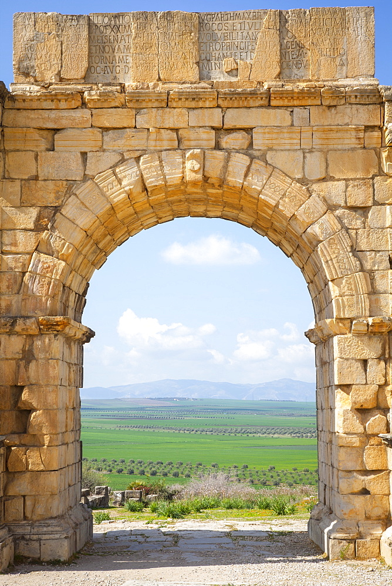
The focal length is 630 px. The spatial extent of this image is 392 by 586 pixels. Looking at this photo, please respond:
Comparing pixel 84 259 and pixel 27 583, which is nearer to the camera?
pixel 27 583

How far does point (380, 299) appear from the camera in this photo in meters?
8.07

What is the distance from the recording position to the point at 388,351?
25.9ft

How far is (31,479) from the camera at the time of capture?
25.6ft

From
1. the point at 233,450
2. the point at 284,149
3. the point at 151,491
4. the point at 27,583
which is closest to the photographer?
the point at 27,583

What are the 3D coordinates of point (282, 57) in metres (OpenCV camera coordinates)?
(1.18, -3.21, 8.51)

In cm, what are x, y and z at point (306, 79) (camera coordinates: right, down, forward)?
(148, -286, 839)

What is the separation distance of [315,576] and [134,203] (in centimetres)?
518

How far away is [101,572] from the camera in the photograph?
24.0ft

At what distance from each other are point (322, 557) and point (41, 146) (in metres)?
6.49

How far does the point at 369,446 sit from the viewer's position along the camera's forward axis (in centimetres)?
774

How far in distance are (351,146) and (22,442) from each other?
5.76 meters

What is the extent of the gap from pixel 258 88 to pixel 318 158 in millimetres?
1223

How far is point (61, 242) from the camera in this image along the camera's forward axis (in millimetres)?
8250

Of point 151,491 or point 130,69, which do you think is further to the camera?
point 151,491

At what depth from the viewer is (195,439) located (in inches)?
2544

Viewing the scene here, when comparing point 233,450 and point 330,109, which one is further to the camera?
point 233,450

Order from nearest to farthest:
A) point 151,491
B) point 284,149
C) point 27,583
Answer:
1. point 27,583
2. point 284,149
3. point 151,491

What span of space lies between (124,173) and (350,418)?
14.2 feet

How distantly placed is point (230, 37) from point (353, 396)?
507 cm

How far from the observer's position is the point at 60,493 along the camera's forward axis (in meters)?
7.88

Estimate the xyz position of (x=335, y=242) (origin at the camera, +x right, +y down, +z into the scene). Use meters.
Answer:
(1.82, -0.65, 8.15)

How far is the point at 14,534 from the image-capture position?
764 cm
